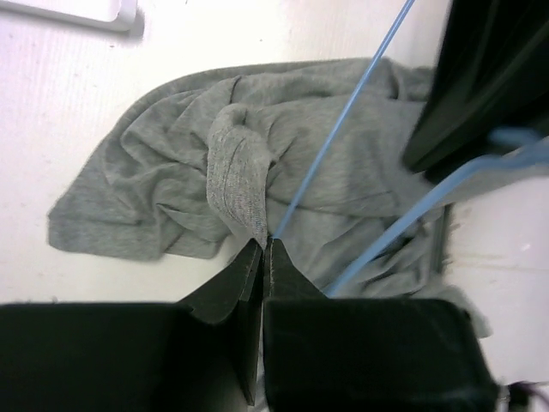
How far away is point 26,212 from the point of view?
11.46 inches

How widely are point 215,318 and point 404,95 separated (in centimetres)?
30.7

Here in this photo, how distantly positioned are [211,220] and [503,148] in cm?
23.5

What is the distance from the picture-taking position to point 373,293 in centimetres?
30.4

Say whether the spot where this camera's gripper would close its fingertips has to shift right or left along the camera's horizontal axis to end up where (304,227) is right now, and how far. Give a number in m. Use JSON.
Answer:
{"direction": "right", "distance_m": 0.026}

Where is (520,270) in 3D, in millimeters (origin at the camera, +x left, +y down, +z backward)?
(-267, 67, -355)

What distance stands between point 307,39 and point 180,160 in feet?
0.568

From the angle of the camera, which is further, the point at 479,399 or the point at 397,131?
the point at 397,131

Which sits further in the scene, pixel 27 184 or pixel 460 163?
pixel 27 184

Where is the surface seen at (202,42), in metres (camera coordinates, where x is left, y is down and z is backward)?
(0.072, -0.159, -0.308)

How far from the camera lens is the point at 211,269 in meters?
0.315

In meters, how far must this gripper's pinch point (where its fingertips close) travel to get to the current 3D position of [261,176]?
0.032

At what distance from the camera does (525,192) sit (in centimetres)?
35.2

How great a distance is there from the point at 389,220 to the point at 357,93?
0.114 m

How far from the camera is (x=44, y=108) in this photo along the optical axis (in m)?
0.292

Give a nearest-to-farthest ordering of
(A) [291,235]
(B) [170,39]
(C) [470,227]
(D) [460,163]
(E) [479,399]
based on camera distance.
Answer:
(E) [479,399]
(D) [460,163]
(A) [291,235]
(B) [170,39]
(C) [470,227]

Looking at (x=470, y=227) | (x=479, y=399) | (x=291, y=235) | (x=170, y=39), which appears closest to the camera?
(x=479, y=399)

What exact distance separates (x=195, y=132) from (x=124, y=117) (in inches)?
2.62

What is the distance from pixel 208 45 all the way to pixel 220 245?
0.625 feet

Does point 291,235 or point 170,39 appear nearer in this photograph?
point 291,235

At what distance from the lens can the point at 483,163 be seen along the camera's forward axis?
108mm

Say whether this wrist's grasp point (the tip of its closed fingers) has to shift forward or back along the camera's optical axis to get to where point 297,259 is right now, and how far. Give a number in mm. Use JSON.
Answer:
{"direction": "forward", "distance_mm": 120}

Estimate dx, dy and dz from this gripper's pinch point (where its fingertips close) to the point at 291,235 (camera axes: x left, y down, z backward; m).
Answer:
(-0.016, 0.004, -0.117)

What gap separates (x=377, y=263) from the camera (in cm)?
29.9

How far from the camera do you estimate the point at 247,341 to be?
8.9 centimetres

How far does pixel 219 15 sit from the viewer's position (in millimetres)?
309

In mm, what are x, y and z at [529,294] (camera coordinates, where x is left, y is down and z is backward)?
(-280, 95, -358)
